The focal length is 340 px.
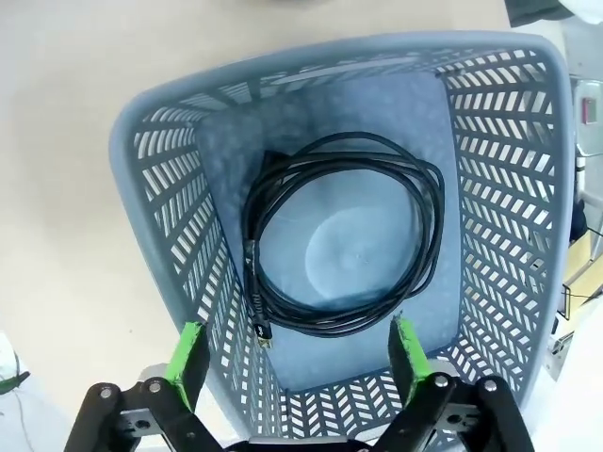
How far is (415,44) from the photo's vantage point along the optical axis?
0.117 metres

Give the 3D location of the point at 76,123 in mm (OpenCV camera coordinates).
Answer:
(-176, -87, 217)

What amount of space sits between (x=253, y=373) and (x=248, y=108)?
7.74 inches

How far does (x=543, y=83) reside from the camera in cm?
14.0

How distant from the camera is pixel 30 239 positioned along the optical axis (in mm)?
242

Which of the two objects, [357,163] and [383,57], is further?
[357,163]

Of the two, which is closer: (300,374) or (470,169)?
(470,169)

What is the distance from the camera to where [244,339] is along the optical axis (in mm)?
244

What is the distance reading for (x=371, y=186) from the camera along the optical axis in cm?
26.4

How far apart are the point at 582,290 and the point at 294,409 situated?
1716mm

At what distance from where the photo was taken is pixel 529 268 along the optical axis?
0.642ft

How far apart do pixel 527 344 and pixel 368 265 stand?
0.492 ft

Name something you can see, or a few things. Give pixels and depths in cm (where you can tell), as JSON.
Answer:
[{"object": "basket floor", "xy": [377, 104], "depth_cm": 24.1}, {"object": "coiled cable", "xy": [252, 265]}]

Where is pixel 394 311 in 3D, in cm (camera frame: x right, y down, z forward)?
(8.8, 7.3, 30.9)

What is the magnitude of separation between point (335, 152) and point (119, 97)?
16.9cm

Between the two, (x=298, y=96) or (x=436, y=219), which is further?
(x=436, y=219)

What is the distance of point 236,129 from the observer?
236mm

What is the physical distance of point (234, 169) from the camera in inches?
9.66
